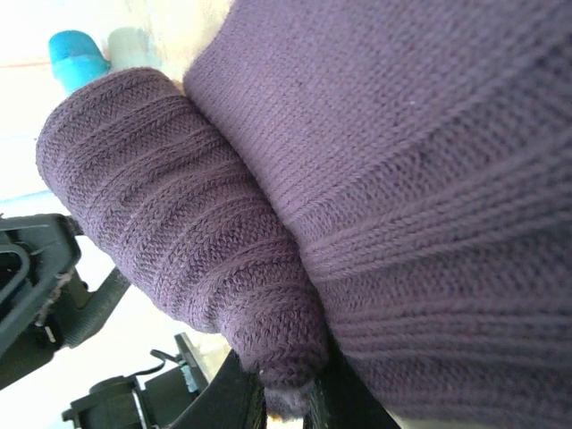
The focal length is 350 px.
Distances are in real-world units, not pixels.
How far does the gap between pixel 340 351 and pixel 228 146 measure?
61 millimetres

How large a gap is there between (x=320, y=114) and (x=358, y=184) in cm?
1.7

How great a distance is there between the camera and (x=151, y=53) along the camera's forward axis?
0.175m

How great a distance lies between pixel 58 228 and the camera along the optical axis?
0.368ft

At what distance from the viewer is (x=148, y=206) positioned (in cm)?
8.6

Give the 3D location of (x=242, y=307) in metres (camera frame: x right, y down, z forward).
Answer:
(-0.009, 0.021, 0.078)

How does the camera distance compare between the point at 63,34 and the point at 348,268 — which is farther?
the point at 63,34

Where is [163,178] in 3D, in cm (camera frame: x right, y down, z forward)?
(-3.1, -0.9, 9.0)

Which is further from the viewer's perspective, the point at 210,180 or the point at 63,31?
the point at 63,31

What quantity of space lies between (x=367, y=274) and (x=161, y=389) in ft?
1.557

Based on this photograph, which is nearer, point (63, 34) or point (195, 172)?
point (195, 172)

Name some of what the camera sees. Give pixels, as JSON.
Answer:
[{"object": "purple socks", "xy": [375, 179]}]

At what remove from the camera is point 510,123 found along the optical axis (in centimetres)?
4.3

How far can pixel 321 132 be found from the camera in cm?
7.2

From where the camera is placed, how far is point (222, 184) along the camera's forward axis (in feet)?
0.303

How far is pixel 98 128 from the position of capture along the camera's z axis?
0.288ft

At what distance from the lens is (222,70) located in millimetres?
92

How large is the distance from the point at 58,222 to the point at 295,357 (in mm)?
90
